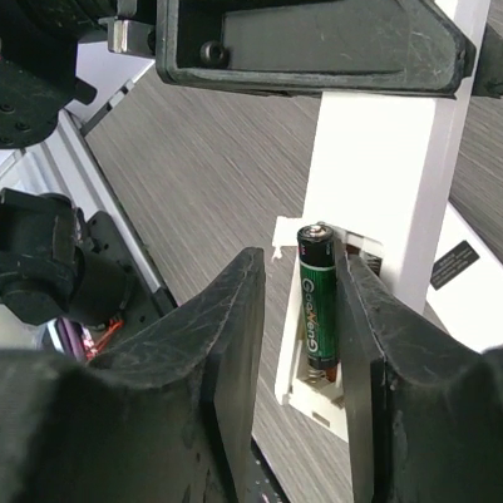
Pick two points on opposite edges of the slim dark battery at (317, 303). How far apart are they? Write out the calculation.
True span ≈ 4.3 cm
Edge pixels: (315, 225), (320, 370)
Span in pixels = √((320 - 315)² + (370 - 225)²) = 145 px
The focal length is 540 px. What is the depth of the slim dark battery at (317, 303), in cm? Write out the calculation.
Distance = focal length × true span / span in pixels = 540 × 4.3 / 145 = 16.0 cm
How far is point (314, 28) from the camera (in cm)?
14.2
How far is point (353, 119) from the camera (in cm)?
14.5
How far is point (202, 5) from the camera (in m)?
0.155
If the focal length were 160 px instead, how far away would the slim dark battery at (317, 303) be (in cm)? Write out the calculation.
Distance = focal length × true span / span in pixels = 160 × 4.3 / 145 = 4.7 cm
